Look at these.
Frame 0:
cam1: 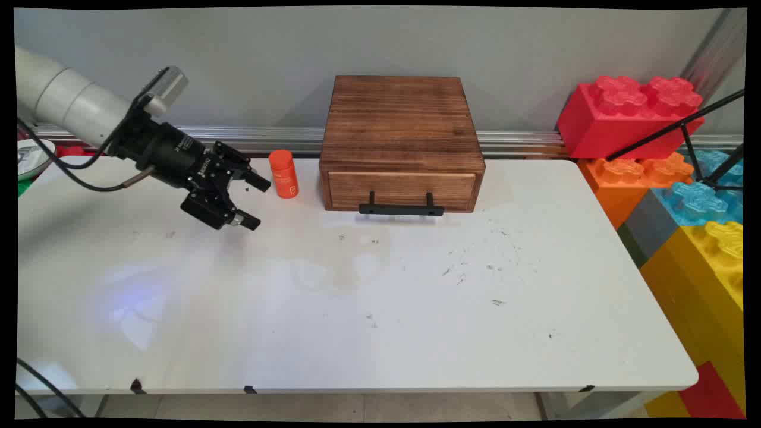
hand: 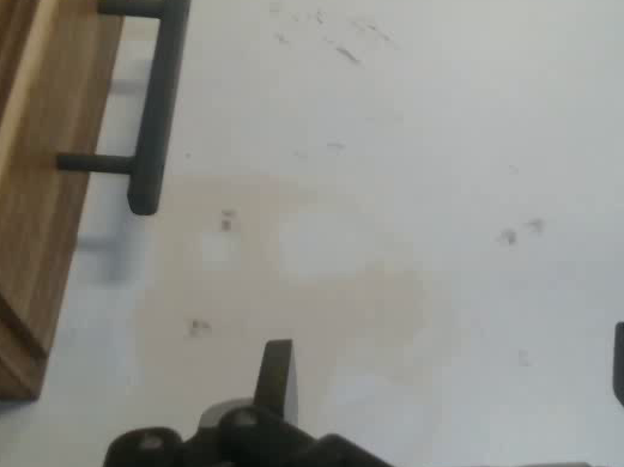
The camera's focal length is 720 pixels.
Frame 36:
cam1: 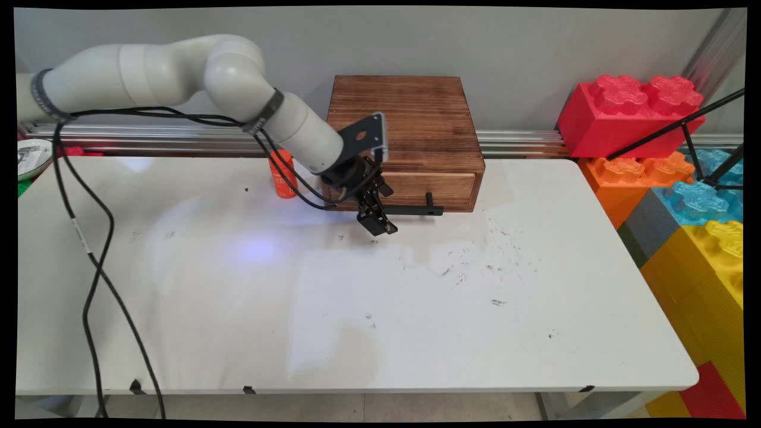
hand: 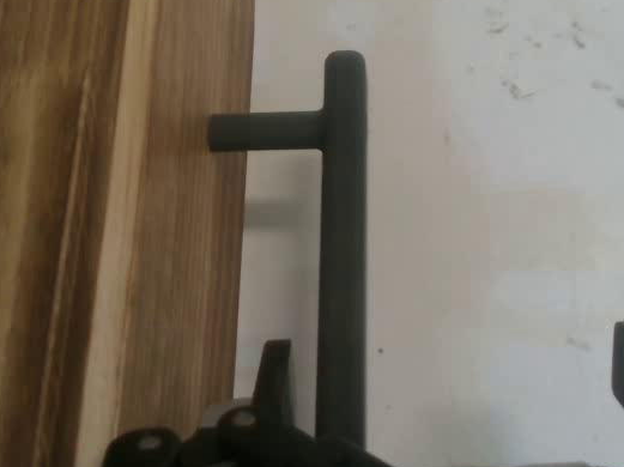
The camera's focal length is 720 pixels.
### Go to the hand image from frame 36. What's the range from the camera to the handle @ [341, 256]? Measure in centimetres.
23.4

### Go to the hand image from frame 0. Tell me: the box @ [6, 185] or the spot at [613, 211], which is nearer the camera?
box @ [6, 185]

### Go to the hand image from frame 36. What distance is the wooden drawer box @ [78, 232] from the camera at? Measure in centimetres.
18.4

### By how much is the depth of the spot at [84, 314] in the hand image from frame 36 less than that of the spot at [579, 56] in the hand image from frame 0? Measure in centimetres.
36.1

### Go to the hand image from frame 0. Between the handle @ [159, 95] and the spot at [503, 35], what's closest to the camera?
handle @ [159, 95]

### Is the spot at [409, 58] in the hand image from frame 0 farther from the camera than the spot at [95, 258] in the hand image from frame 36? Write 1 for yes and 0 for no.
1

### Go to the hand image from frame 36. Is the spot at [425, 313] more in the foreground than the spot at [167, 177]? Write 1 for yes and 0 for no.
0

